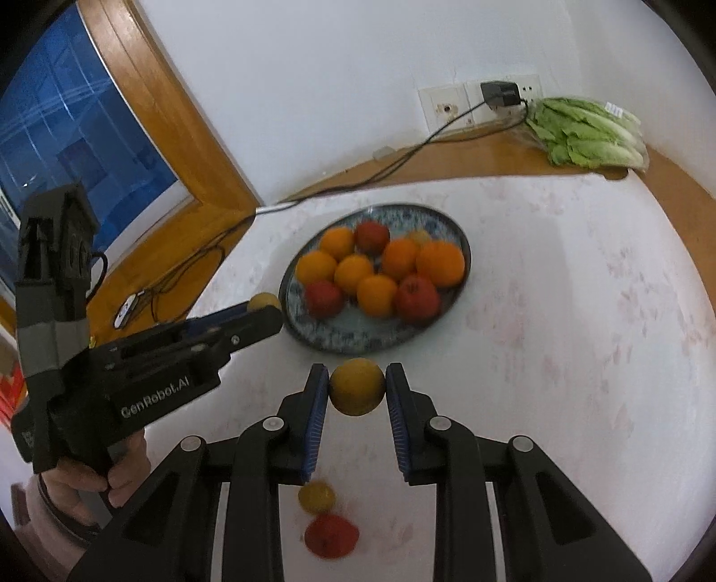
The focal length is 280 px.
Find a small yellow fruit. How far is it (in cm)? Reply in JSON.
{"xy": [317, 498], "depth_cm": 13.0}
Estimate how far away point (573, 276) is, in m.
0.17
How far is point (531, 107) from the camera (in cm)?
27.1
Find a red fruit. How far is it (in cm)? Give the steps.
Pixel: (416, 297)
Edge pixels: (410, 324), (425, 278)
Size in the image = √((425 − 410)² + (324 − 278)²) = 48 px
Actual size ≈ 3.2 cm
Distance = focal length × actual size / size in the image = 280 × 3.2 / 48 = 18.7 cm
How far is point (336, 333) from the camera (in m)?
0.22
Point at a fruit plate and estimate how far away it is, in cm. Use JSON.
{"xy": [351, 332], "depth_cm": 21.4}
